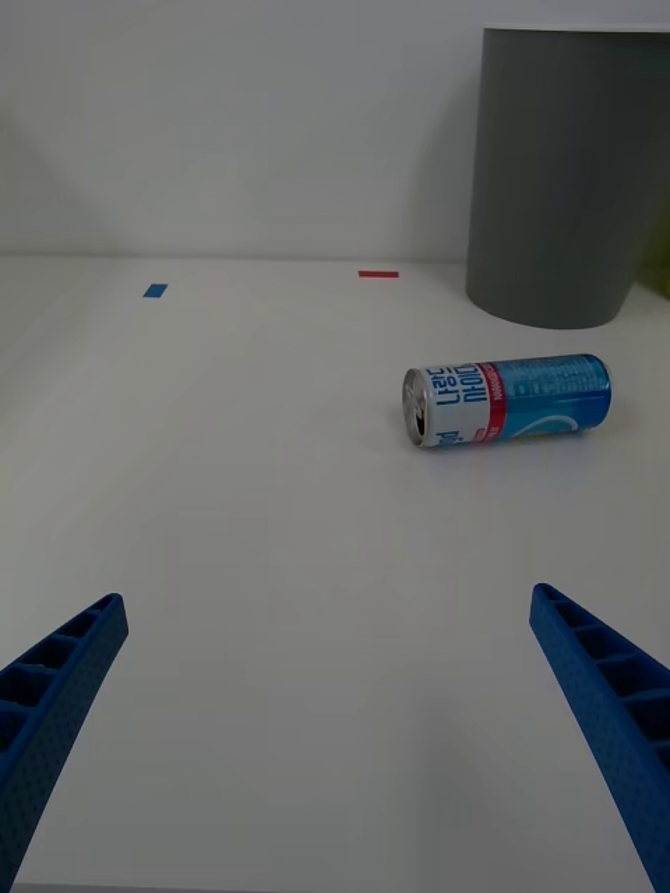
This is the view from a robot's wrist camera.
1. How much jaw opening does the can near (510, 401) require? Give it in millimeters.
around 53 millimeters
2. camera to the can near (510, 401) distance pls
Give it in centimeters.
around 35.0 centimeters
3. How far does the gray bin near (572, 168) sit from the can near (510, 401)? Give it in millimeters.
around 218 millimeters
